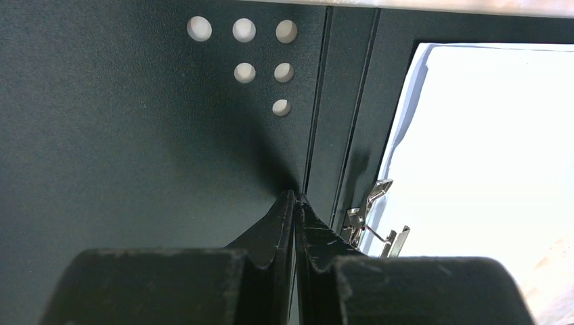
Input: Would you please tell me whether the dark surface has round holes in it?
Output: Yes, the dark surface has several round holes in it.
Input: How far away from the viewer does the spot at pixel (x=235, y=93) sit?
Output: That's 0.115 m.
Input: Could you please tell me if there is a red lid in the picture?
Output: No, there is no red lid in view.
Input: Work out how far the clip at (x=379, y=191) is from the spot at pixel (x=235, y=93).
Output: They're about 0.099 m apart.
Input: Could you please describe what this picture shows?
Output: A black gripper points at a dark, textured surface with a group of round holes and two grooves, beside white paper with a metal clip at its edge.
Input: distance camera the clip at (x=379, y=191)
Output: Looks like 0.167 m.
